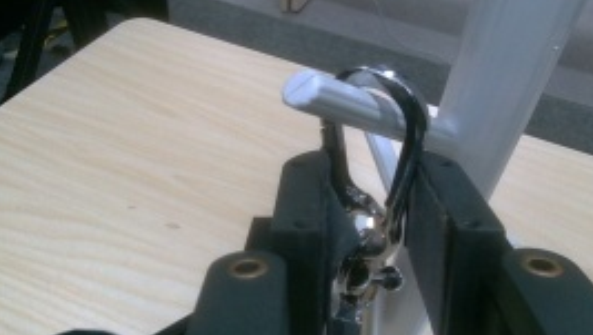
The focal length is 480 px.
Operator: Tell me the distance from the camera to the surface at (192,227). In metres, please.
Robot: It's roughly 0.323 meters from the lens.
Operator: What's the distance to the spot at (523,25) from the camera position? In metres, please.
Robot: Maybe 0.090 meters.
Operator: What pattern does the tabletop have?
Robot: Light wood grain
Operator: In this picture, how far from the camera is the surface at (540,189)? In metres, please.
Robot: Maybe 0.351 meters.
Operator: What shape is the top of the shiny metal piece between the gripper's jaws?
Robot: A curved loop
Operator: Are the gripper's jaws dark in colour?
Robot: Yes, they are black
